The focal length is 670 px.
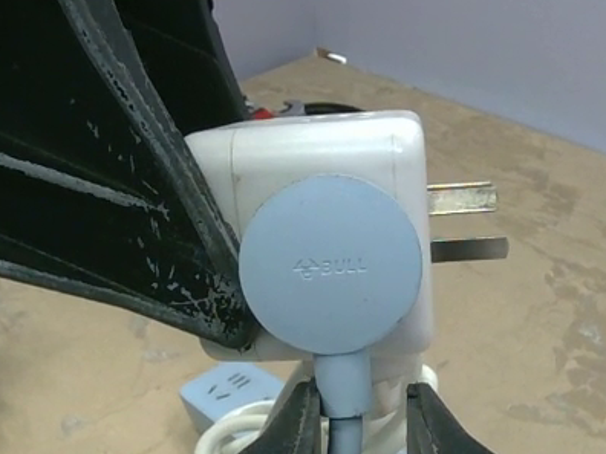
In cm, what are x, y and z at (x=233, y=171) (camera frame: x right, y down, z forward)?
(-1.4, -1.2, 14.7)

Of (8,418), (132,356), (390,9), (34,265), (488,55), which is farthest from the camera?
(390,9)

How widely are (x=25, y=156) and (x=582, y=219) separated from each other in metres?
0.500

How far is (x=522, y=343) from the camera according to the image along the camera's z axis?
0.432m

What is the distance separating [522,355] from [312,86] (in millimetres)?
488

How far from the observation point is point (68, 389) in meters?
0.437

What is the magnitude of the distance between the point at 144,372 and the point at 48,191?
319 millimetres

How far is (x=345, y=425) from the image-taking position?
128 millimetres

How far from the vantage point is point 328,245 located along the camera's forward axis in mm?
129

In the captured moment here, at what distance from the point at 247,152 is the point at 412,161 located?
36mm

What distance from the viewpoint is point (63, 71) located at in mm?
137

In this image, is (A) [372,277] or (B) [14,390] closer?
(A) [372,277]

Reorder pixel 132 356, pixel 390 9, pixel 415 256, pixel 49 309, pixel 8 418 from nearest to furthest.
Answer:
pixel 415 256 → pixel 8 418 → pixel 132 356 → pixel 49 309 → pixel 390 9

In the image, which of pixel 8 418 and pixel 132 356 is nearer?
pixel 8 418

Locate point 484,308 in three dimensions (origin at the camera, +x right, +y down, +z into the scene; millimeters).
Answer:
(131, 58, 465)

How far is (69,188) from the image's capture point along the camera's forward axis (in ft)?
0.472

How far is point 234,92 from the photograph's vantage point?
0.207 m

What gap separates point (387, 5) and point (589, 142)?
0.986 ft

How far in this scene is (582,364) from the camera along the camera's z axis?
41.1 centimetres

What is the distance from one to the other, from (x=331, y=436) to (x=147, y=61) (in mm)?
129

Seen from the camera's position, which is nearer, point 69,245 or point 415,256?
point 415,256

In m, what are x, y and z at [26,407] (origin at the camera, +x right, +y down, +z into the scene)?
(-0.171, 0.113, 0.427)

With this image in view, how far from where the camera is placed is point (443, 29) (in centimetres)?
76.7
